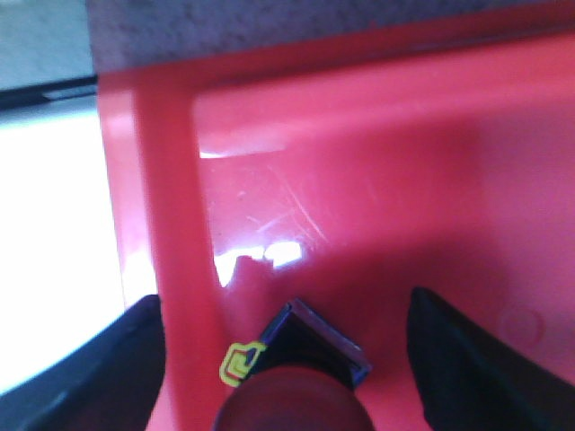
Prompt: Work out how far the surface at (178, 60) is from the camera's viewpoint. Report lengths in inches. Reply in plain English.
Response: 5.7 inches from the camera.

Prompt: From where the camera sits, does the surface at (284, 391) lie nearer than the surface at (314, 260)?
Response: Yep.

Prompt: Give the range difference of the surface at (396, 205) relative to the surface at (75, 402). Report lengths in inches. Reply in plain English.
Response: Estimated 4.1 inches.

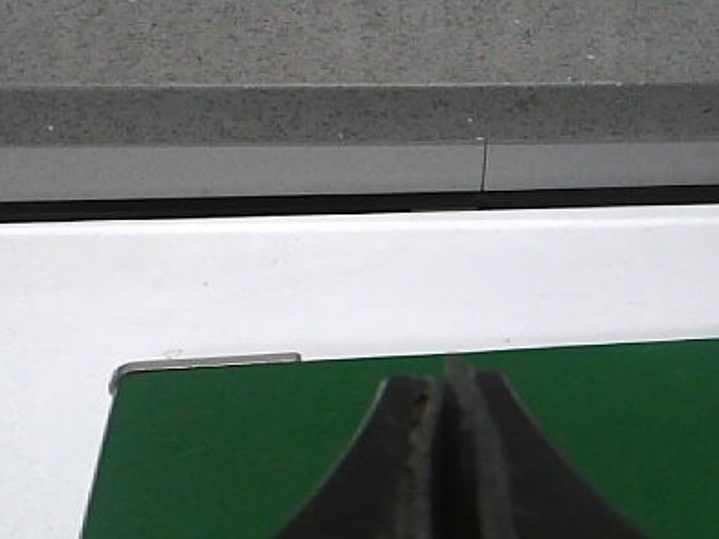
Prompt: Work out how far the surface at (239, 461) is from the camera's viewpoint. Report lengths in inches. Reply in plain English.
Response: 14.2 inches from the camera.

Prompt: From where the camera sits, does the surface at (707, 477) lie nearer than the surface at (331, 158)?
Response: Yep.

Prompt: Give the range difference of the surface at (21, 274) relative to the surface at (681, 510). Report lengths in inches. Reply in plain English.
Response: Estimated 8.4 inches.

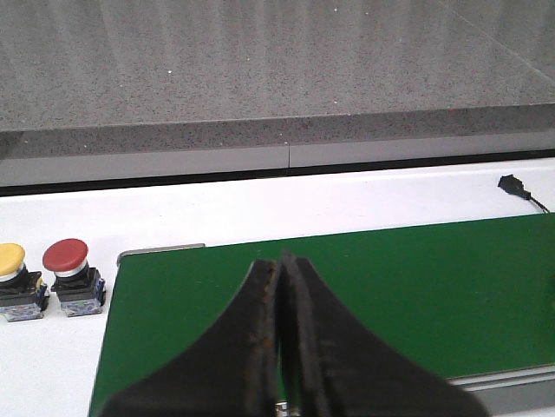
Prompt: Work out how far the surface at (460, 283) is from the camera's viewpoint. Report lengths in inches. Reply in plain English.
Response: 14.3 inches from the camera.

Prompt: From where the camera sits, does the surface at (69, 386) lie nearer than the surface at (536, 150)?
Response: Yep.

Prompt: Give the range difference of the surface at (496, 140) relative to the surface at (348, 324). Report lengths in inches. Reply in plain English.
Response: Estimated 20.6 inches.

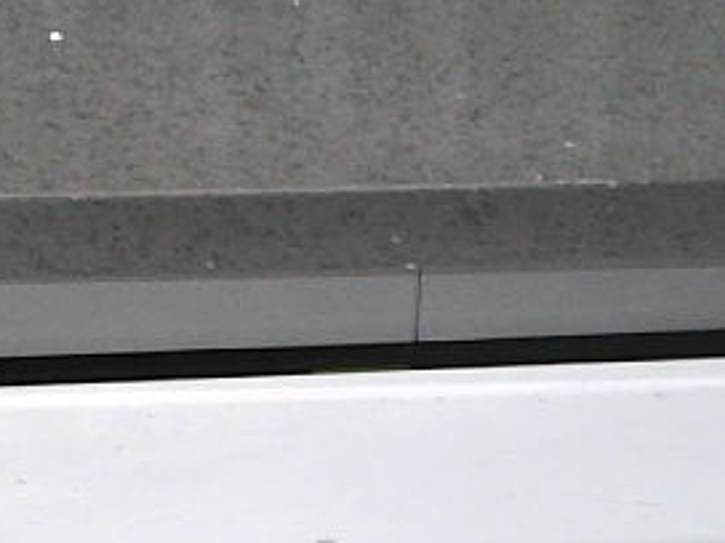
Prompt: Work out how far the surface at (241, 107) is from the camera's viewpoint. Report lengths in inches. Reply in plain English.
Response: 23.0 inches from the camera.

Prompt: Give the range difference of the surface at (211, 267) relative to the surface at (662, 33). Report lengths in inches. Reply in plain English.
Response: Estimated -4.3 inches.

